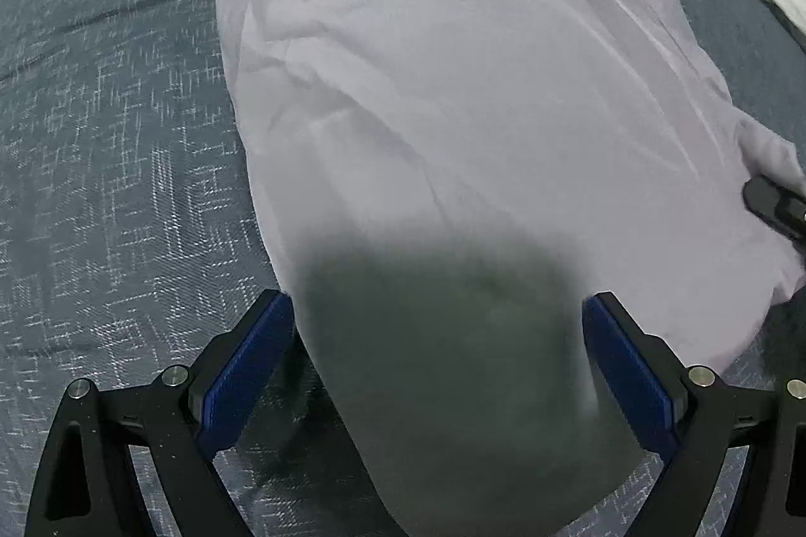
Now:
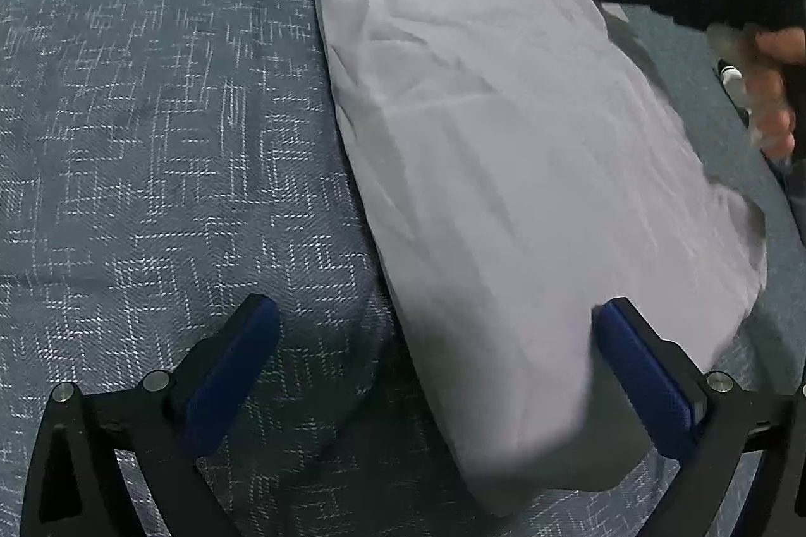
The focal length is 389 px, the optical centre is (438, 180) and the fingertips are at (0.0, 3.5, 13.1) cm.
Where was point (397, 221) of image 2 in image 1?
[285, 263]
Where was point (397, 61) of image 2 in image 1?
[268, 96]
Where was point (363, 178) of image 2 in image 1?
[261, 221]
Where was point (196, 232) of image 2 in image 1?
[146, 292]
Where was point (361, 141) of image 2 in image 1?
[254, 183]
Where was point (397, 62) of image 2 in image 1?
[268, 97]
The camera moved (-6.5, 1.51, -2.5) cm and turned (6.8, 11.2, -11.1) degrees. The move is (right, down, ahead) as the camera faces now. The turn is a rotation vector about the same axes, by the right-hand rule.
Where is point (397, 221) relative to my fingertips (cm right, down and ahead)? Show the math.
Same point in image 1: (285, 263)
Lens distortion: small
Without the rotation = (285, 263) rotated by (-6.8, -11.2, 11.1) degrees = (162, 281)
Parallax in x = 162 - 397 = -235 px
Pixels from centre = 162 - 438 = -276 px
Depth = (focal length * move right - pixels from centre * move ahead) / parallax = (389 * (-6.5) - (-276) * (-2.5)) / (-235) = (-2528.5 - 690) / (-235) = -3218.5 / (-235) = 13.7 cm
Right of the camera = (x - centre x) * depth / focal length = (397 - 438) * 13.7 / 389 = -1.4 cm
Down from the camera = (y - centre y) * depth / focal length = (221 - 180) * 13.7 / 389 = 1.4 cm
Offset = (right, down, depth) - fingertips = (-1.4, 1.4, 13.7) - (0.0, 3.5, 13.1) = (-1.4, -2.1, 0.6) cm
Would closing now pinch that exact spot? maybe
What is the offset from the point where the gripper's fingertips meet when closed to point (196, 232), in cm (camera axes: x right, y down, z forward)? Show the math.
Same point in image 1: (146, 292)
Lens distortion: too large to triangulate
Depth ~ 11.6 cm
Right of the camera ~ -8.5 cm
Down from the camera ~ 1.8 cm
Offset = (right, down, depth) - fingertips = (-8.5, 1.8, 11.6) - (0.0, 3.5, 13.1) = (-8.5, -1.7, -1.5) cm
Would closing now pinch that exact spot? no
